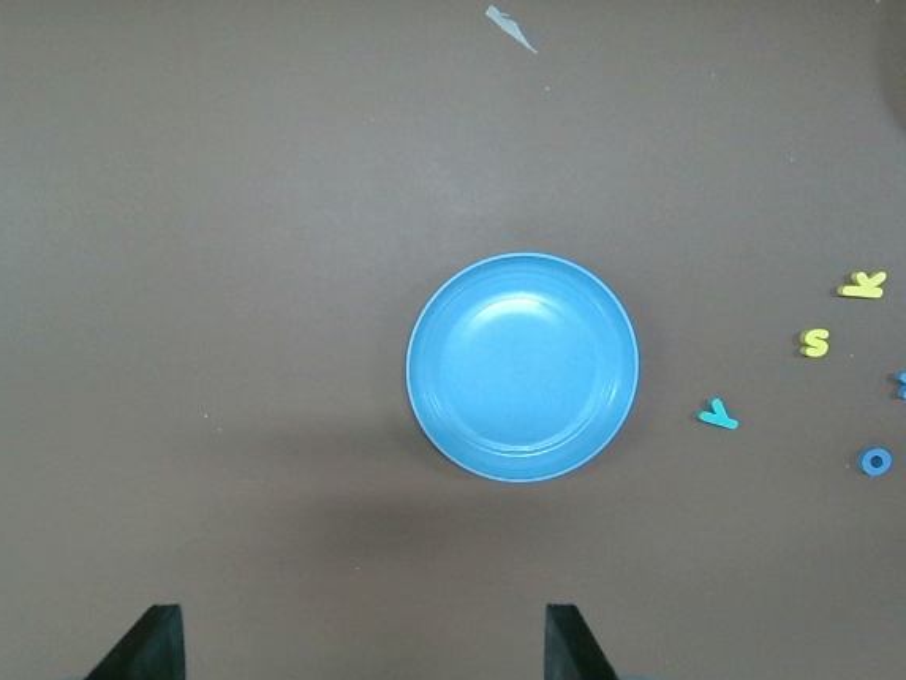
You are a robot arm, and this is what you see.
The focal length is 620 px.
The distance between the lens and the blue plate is 0.539 m.
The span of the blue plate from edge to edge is 0.196 m.
